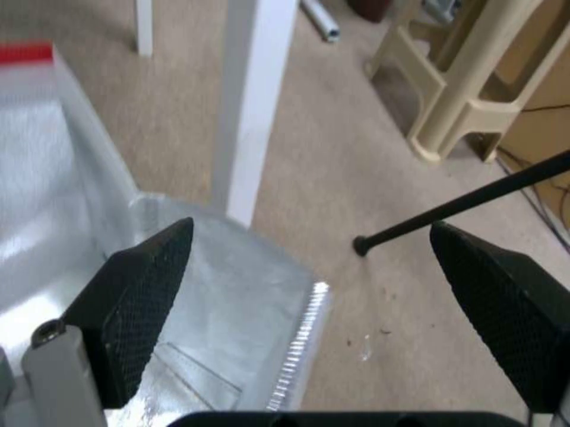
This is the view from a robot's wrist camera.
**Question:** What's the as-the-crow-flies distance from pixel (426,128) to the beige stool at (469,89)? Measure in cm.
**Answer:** 11.0 centimeters.

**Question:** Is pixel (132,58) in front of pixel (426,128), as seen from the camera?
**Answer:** Yes.

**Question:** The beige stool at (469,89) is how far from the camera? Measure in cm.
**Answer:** 66.3 centimeters.

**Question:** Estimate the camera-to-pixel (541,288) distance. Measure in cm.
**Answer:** 7.8 centimeters.

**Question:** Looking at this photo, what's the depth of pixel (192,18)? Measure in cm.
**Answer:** 76.1 centimeters.

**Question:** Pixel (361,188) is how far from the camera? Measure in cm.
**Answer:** 58.4 centimeters.

